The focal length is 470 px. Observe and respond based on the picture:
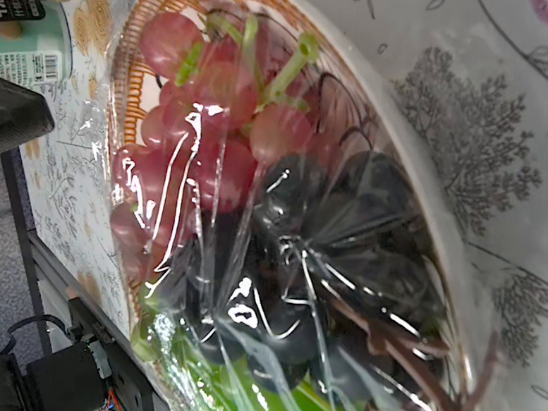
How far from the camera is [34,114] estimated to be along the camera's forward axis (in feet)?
0.672

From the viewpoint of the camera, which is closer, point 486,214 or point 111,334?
point 486,214

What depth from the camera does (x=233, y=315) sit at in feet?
0.465

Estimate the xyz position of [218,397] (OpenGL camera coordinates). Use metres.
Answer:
(-0.017, -0.060, -0.165)

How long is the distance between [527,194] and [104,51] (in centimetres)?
28.1

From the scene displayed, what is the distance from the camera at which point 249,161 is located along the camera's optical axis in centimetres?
13.6

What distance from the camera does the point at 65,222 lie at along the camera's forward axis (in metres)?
0.510

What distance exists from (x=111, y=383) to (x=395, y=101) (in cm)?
41.0

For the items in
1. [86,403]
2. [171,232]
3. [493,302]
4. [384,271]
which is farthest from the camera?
[86,403]

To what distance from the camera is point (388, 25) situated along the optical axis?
0.134m

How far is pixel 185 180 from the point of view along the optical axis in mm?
161

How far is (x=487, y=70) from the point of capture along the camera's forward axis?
0.113 m

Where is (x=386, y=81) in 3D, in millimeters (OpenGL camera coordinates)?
(35, 35, -140)

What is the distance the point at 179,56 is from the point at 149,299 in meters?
0.086

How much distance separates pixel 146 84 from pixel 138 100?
12mm

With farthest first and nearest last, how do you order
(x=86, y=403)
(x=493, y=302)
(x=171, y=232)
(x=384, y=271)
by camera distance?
(x=86, y=403), (x=171, y=232), (x=493, y=302), (x=384, y=271)

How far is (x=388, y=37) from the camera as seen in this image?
0.135 metres

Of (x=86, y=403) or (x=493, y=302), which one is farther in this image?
(x=86, y=403)

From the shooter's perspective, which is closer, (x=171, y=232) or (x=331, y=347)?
(x=331, y=347)

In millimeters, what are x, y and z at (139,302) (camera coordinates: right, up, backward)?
(-52, -35, -197)

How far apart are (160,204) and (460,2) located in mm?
114

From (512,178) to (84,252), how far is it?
433 millimetres

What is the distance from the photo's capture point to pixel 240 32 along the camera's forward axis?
13.9 centimetres
